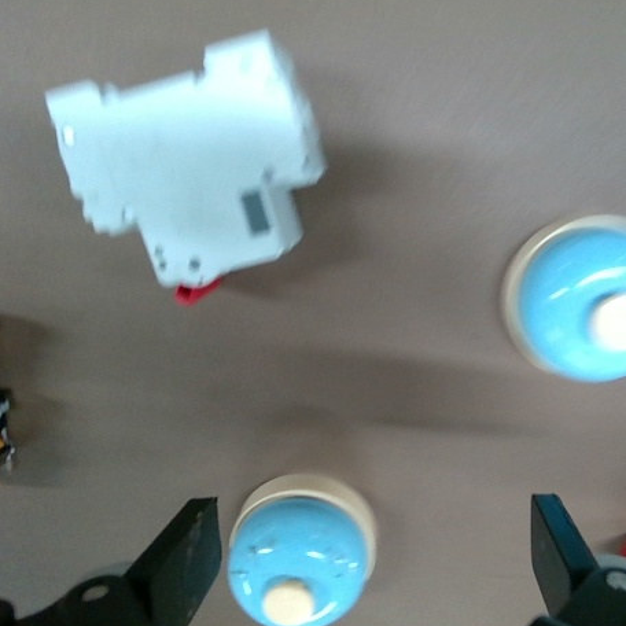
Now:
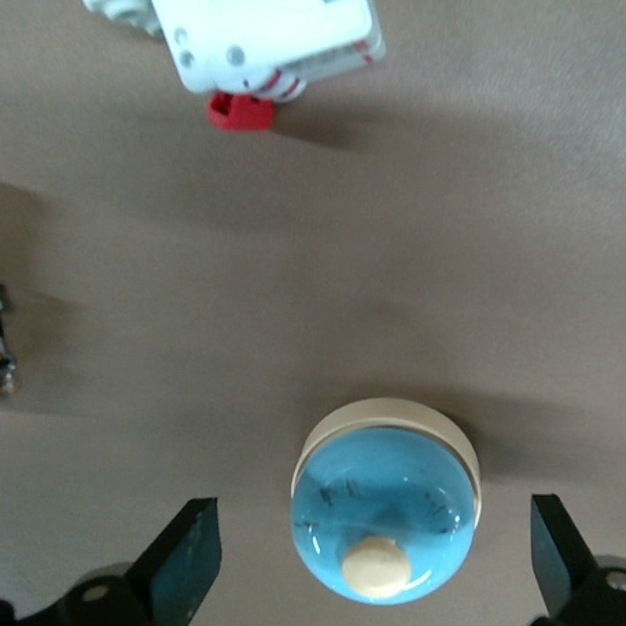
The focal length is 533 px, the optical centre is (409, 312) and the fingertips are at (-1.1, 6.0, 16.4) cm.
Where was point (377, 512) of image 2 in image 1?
[290, 562]
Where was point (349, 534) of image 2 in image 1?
[270, 579]
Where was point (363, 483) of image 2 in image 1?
[281, 540]
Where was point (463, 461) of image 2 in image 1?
[358, 522]
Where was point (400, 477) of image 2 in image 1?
[308, 535]
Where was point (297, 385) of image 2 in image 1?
[236, 465]
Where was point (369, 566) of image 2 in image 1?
[283, 603]
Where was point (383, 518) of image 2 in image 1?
[294, 566]
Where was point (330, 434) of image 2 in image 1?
[259, 503]
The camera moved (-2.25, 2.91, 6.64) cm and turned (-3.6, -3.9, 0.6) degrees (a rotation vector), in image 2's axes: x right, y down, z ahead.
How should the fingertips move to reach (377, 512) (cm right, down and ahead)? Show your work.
Match in image 1: (290, 562)
Lens distortion: small
With the camera's turn undone = (290, 562) rotated by (3.6, 3.9, -0.6) degrees = (333, 520)
Shift in x = 333 - 377 = -44 px
Pixels from centre = 333 - 409 = -76 px
Depth = (focal length * move right - pixels from centre * move ahead) / shift = (533 * (-2.25) - (-76) * 6.64) / (-44) = (-1199.25 - (-504.64)) / (-44) = -694.61 / (-44) = 15.8 cm
Right of the camera = (x - centre x) * depth / focal length = (377 - 409) * 15.8 / 533 = -0.9 cm
Down from the camera = (y - centre y) * depth / focal length = (512 - 312) * 15.8 / 533 = 5.9 cm
Offset = (right, down, depth) - fingertips = (-0.9, 5.9, 15.8) - (-1.1, 6.0, 16.4) = (0.2, -0.1, -0.6) cm
If I closed now, would that point be between the fingertips? yes
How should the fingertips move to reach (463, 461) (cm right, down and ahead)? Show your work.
Match in image 1: (358, 522)
Lens distortion: small
With the camera's turn undone = (358, 522) rotated by (3.6, 3.9, -0.6) degrees = (397, 484)
Shift in x = 397 - 463 = -66 px
Pixels from centre = 397 - 409 = -12 px
Depth = (focal length * move right - pixels from centre * move ahead) / shift = (533 * (-2.25) - (-12) * 6.64) / (-66) = (-1199.25 - (-79.68)) / (-66) = -1119.57 / (-66) = 17.0 cm
Right of the camera = (x - centre x) * depth / focal length = (463 - 409) * 17.0 / 533 = 1.7 cm
Down from the camera = (y - centre y) * depth / focal length = (461 - 312) * 17.0 / 533 = 4.8 cm
Offset = (right, down, depth) - fingertips = (1.7, 4.8, 17.0) - (-1.1, 6.0, 16.4) = (2.8, -1.2, 0.6) cm
If I closed now, would that point be between the fingertips? maybe
